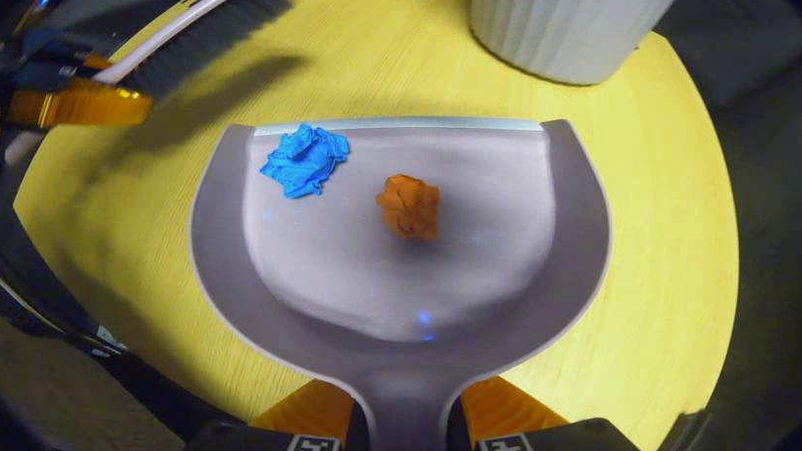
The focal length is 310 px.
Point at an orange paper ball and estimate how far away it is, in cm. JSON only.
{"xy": [409, 205], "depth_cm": 17.2}
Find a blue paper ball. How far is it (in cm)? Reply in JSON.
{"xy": [304, 159], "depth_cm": 17.4}
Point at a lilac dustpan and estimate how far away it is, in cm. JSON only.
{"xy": [404, 294], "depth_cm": 16.2}
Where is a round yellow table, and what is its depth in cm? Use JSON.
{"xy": [660, 274], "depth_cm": 19.6}
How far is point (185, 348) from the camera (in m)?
0.189
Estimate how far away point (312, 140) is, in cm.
17.0
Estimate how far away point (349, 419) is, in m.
0.087
